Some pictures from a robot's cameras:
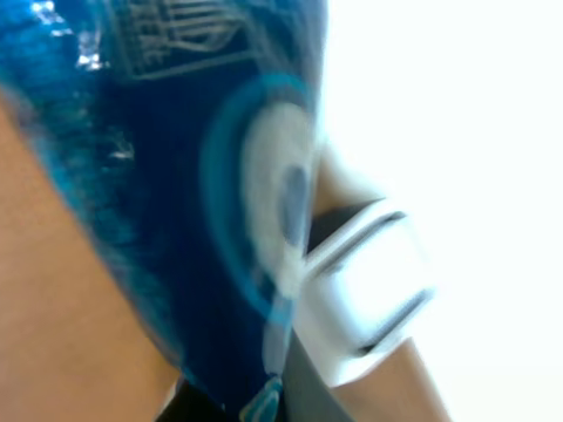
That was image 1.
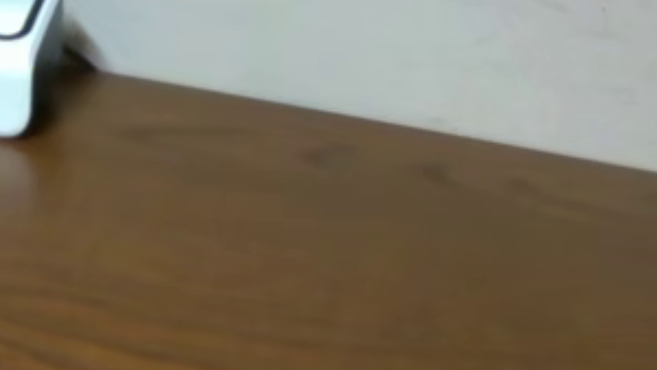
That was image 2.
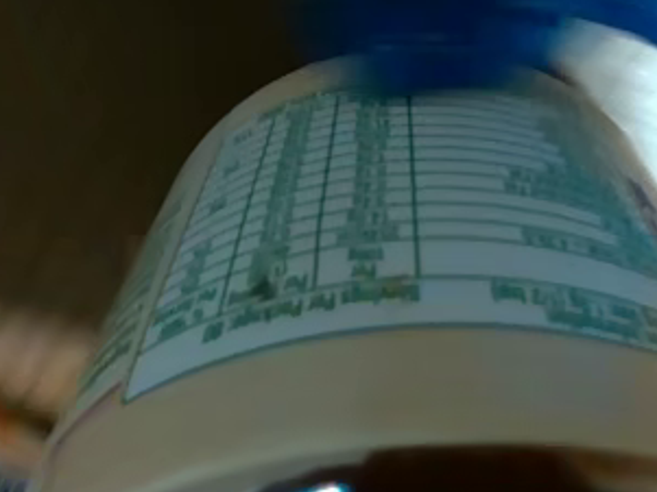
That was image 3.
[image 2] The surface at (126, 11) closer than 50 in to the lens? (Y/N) Y.
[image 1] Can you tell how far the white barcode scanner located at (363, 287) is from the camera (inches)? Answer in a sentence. From where the picture was taken, the white barcode scanner located at (363, 287) is about 9.8 in away.
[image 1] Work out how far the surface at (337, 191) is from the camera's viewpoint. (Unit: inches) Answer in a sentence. The surface at (337, 191) lies at roughly 13.9 in from the camera.
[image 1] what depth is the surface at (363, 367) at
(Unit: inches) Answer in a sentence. Seen from the camera, the surface at (363, 367) lies at a depth of 10.0 in.
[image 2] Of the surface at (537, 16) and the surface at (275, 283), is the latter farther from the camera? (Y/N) N.
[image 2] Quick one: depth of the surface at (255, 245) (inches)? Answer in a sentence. The distance between the lens and the surface at (255, 245) is 16.7 in.
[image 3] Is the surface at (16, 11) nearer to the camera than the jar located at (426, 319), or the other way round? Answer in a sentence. In the depth comparison of the jar located at (426, 319) and the surface at (16, 11), the closer one is the jar located at (426, 319).
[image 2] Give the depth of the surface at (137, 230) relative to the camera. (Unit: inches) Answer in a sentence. The scene depth at the surface at (137, 230) is 16.4 in.
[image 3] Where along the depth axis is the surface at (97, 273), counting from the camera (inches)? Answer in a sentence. In camera coordinates, the surface at (97, 273) has a depth of 4.3 in.
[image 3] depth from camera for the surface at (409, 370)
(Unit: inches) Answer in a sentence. From the lens, the surface at (409, 370) is about 2.0 in away.
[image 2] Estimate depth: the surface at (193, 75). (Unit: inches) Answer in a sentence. The surface at (193, 75) has a depth from the camera of 23.9 in.
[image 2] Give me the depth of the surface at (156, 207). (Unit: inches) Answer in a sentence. Judging by eye, the surface at (156, 207) is 17.4 in from the camera.
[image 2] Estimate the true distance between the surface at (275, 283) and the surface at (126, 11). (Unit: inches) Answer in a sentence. Measured point to point, the surface at (275, 283) and the surface at (126, 11) are 12.0 in apart.
